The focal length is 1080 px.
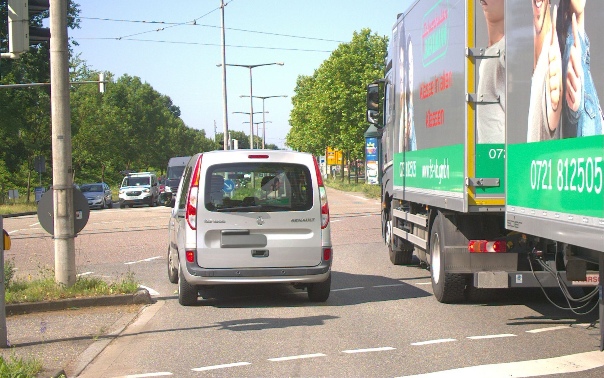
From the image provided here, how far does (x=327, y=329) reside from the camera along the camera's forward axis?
10.5m

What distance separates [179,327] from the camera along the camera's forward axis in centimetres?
1082

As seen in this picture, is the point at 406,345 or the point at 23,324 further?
the point at 23,324

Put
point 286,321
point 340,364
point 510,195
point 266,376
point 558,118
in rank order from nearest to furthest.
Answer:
point 558,118 < point 266,376 < point 340,364 < point 510,195 < point 286,321

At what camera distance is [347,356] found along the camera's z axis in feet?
29.5

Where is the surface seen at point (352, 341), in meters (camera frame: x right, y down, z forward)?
(0.47, 1.40, 9.73)

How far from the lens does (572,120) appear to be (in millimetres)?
6893

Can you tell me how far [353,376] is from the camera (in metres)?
8.21

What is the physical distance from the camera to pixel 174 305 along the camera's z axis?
12.3 meters

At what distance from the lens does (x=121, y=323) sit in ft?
36.5

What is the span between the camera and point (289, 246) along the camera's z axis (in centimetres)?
1170

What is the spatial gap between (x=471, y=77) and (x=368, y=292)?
4306mm

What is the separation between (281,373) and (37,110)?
55604 millimetres

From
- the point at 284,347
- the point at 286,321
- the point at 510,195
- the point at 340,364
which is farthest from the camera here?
the point at 286,321

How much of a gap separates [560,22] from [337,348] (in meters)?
3.53

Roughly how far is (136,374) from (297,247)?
3827 millimetres

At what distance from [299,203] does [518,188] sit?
4532 mm

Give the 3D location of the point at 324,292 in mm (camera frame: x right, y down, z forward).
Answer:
(277, 1215, 12251)

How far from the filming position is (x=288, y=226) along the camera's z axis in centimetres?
1172

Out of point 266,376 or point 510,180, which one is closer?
point 266,376

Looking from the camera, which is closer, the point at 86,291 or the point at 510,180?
the point at 510,180

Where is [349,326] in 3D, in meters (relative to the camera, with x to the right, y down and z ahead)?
(0.50, 1.39, 10.76)

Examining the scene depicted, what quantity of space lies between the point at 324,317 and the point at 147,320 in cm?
188
